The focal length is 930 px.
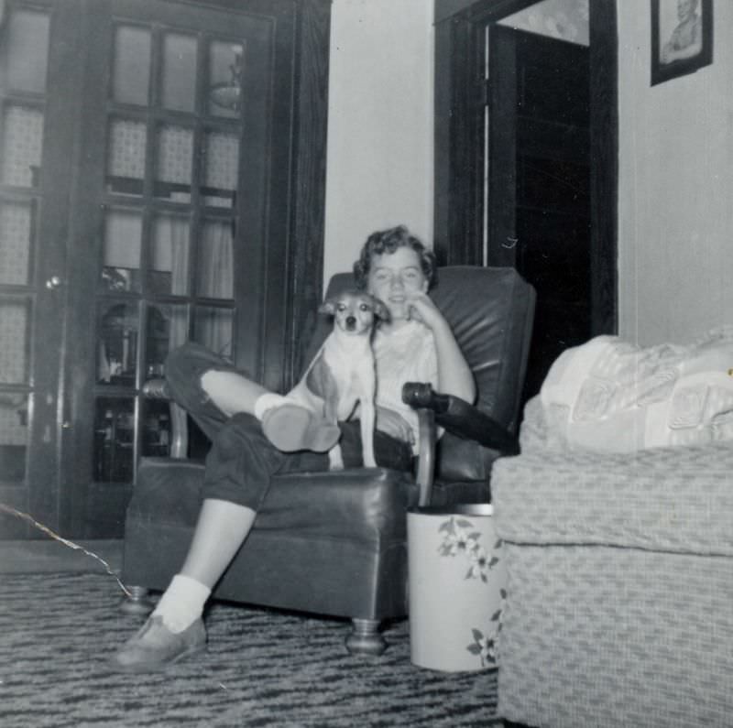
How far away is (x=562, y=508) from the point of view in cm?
142

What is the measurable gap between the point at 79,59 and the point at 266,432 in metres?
2.44

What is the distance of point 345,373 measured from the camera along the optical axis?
2389 millimetres

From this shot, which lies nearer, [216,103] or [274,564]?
[274,564]

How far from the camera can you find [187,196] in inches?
158

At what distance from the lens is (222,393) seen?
2.20 metres

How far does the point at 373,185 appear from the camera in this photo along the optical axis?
4.20 m

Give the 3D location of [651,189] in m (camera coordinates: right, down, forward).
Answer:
(0.96, -0.59, 3.11)

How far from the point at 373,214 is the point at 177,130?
3.05 feet

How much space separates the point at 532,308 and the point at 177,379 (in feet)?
3.23

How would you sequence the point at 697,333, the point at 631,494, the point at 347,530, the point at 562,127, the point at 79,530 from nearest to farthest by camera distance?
the point at 631,494 < the point at 347,530 < the point at 697,333 < the point at 79,530 < the point at 562,127

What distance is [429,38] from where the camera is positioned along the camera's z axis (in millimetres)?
4348

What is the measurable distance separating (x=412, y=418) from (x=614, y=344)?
852 mm

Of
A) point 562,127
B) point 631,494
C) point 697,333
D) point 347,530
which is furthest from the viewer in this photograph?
point 562,127

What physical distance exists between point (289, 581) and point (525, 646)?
2.48 ft

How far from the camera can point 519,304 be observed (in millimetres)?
2508

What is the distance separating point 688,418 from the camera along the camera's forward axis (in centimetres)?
151

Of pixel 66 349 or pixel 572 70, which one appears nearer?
pixel 66 349

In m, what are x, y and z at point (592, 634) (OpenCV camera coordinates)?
(0.34, 0.41, 1.40)

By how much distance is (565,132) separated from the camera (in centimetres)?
465

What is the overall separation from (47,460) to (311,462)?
185 cm

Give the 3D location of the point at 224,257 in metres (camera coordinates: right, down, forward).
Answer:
(-0.62, -0.46, 4.05)

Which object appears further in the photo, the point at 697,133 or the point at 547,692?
the point at 697,133
